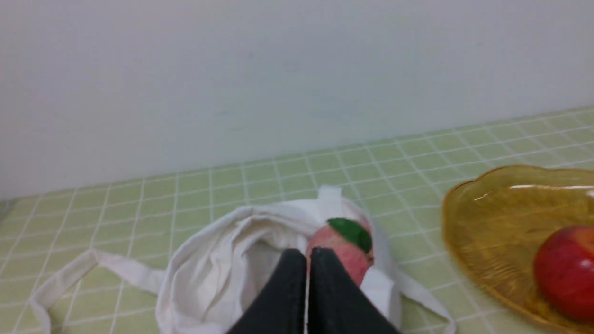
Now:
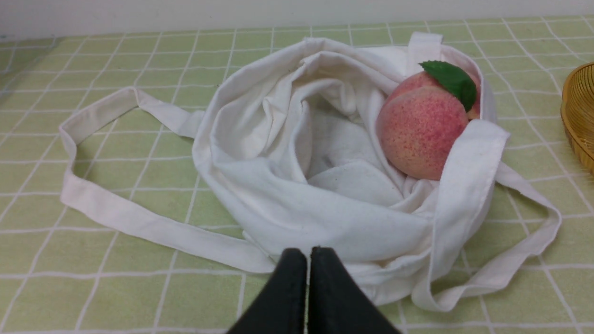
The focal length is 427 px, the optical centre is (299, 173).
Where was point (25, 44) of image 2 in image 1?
out of view
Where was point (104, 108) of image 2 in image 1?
[68, 272]
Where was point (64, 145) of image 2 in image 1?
[35, 315]
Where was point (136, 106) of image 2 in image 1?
[96, 263]
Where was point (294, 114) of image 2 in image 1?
[238, 268]
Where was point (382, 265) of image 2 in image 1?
out of view
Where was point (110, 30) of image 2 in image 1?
[61, 187]
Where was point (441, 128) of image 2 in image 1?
[350, 268]
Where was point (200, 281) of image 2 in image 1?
out of view
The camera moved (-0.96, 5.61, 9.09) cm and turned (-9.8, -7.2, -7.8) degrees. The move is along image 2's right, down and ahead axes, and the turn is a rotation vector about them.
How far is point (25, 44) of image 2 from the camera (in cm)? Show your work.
In image 1: out of view, so can't triangulate
Estimated depth ≈ 55.9 cm
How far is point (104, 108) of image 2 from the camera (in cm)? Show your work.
In image 1: (68, 272)
Lens distortion: small
With the camera's turn undone = (68, 272) rotated by (9.8, 7.2, 7.8) degrees = (131, 168)
Parallax in y = 168 - 108 = 60 px
Pixels from centre = 168 - 173 = -5 px
Depth = (focal length · move down - pixels from centre · move ahead) / parallax = (427 · 5.61 - (-5) · 9.09) / 60 = (2395.47 - (-45.45)) / 60 = 2440.92 / 60 = 40.7 cm
